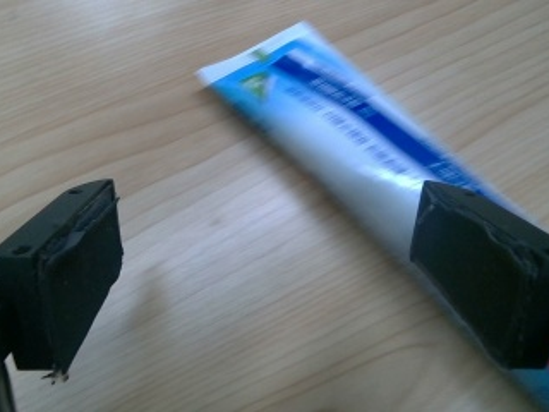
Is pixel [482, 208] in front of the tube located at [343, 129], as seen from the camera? yes
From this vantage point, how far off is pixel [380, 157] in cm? 12.8
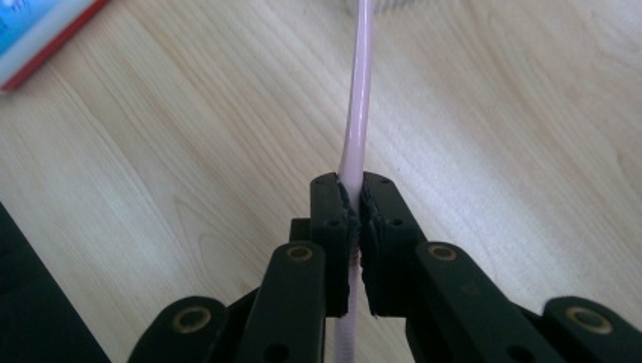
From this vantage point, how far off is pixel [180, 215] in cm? 21.8
